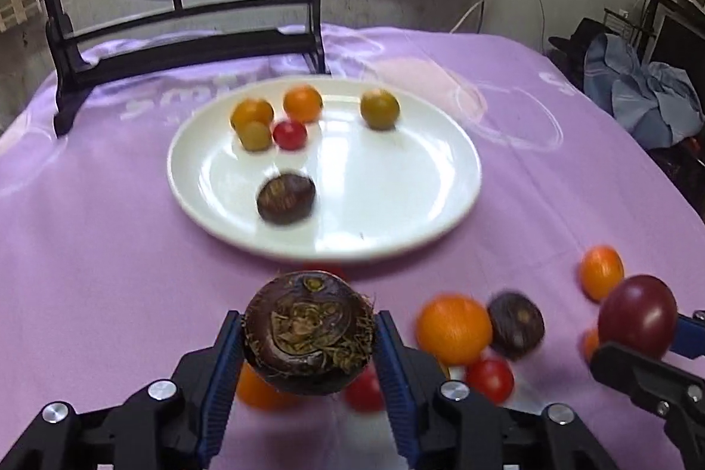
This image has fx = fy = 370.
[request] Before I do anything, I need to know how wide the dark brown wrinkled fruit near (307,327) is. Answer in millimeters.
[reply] approximately 40 millimeters
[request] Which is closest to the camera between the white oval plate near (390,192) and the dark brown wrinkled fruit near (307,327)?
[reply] the dark brown wrinkled fruit
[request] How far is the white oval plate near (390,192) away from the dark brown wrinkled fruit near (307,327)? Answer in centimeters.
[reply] approximately 20.6 centimeters
